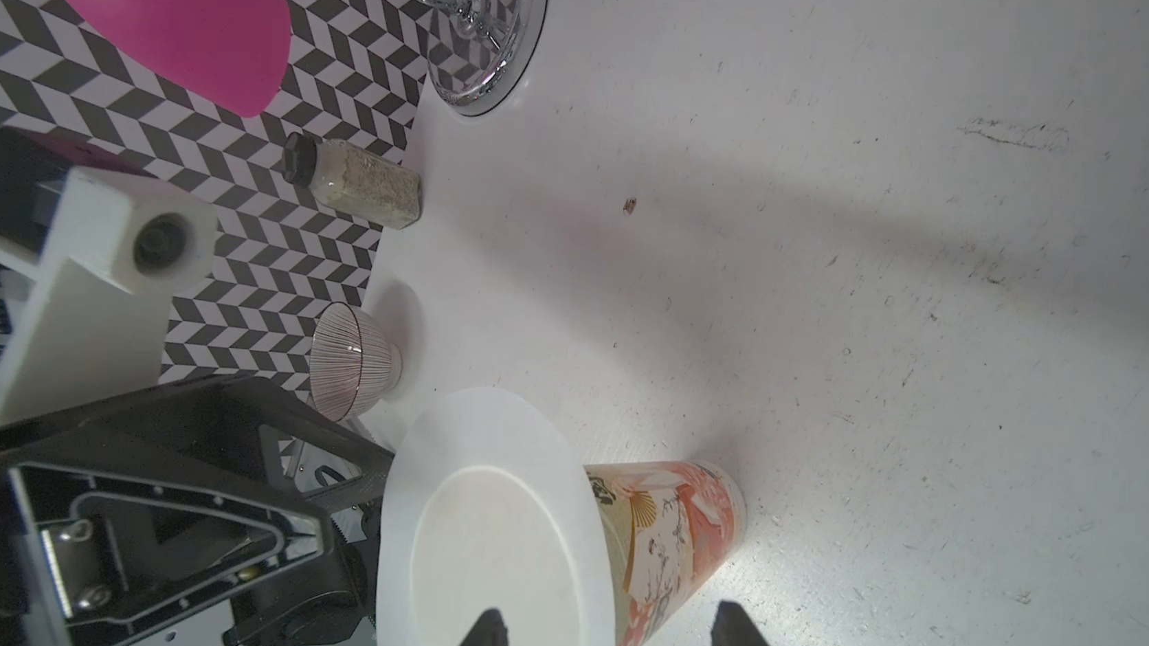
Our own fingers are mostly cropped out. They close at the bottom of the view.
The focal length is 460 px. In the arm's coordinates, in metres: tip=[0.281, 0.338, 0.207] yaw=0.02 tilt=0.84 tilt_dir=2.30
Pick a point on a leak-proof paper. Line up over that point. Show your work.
Leak-proof paper: pixel (493, 568)
Going straight down, the gripper lands at: (789, 513)
Gap right in the picture ≈ -0.048 m
Gap up in the picture ≈ 0.000 m
Picture right, in the arm's axes = (cos(yaw), sin(yaw)) = (cos(0.02), sin(0.02)) = (1.000, 0.020)
Picture up, in the arm's axes = (-sin(yaw), cos(yaw)) = (-0.020, 1.000)
Move = gap right · picture right + gap up · picture up = -0.048 · (1.000, 0.020) + 0.000 · (-0.020, 1.000) = (-0.048, -0.001) m
Goal = tip + move = (0.281, 0.338) + (-0.048, -0.001) = (0.233, 0.337) m
Distance to move = √((-0.048)² + (-0.001)²) = 0.048 m
Lined up before moving (within 0.02 m)? 0.048 ≥ 0.02, so no
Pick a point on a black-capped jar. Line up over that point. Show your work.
Black-capped jar: pixel (356, 180)
Going straight down, the gripper lands at: (789, 513)
Gap right in the picture ≈ -0.332 m
Gap up in the picture ≈ 0.250 m
Picture right, in the arm's axes = (cos(yaw), sin(yaw)) = (cos(0.02), sin(0.02)) = (1.000, 0.020)
Picture up, in the arm's axes = (-sin(yaw), cos(yaw)) = (-0.020, 1.000)
Move = gap right · picture right + gap up · picture up = -0.332 · (1.000, 0.020) + 0.250 · (-0.020, 1.000) = (-0.337, 0.243) m
Goal = tip + move = (0.281, 0.338) + (-0.337, 0.243) = (-0.056, 0.581) m
Distance to move = √((-0.337)² + 0.243²) = 0.415 m
Lined up before moving (within 0.02 m)? 0.415 ≥ 0.02, so no
